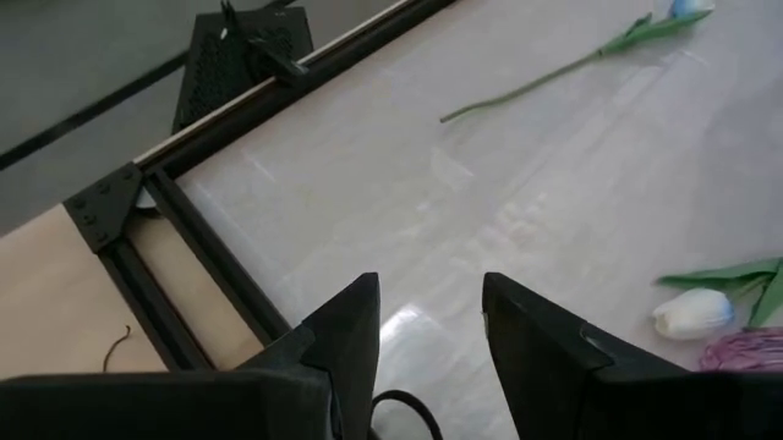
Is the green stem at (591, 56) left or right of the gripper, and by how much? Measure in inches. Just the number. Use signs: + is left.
-7.8
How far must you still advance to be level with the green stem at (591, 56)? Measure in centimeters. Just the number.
36.0
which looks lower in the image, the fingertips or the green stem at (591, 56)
the fingertips
